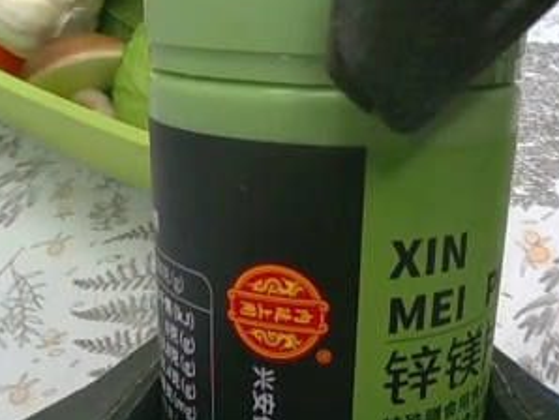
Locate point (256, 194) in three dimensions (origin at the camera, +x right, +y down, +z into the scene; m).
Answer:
(-0.002, -0.002, 0.082)

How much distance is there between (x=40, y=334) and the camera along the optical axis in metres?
0.38

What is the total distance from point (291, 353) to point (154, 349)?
0.158 ft

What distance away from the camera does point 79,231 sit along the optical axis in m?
0.42

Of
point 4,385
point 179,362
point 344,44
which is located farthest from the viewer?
point 4,385

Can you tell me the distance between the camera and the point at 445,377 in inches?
3.54

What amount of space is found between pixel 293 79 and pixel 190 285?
1.15 inches

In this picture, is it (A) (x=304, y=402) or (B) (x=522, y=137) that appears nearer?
(A) (x=304, y=402)

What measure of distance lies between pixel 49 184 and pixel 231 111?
1.272ft

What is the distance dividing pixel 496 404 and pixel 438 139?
0.04m

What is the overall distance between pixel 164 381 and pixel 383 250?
0.137ft

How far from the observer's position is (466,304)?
0.09 m

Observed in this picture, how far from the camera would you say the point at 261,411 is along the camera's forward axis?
0.292 feet

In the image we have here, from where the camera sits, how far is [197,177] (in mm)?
86

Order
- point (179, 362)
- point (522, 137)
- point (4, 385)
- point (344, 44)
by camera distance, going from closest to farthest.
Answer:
point (344, 44), point (179, 362), point (4, 385), point (522, 137)

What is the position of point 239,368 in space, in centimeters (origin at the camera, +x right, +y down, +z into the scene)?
(-0.5, 1.9, 8.9)

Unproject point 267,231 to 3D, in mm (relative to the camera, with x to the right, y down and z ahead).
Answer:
(-1, 2, 83)

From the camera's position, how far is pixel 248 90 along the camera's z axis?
80 millimetres

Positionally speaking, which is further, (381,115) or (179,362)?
(179,362)

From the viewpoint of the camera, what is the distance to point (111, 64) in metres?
0.42

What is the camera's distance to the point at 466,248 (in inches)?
3.40

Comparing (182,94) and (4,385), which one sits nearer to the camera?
(182,94)
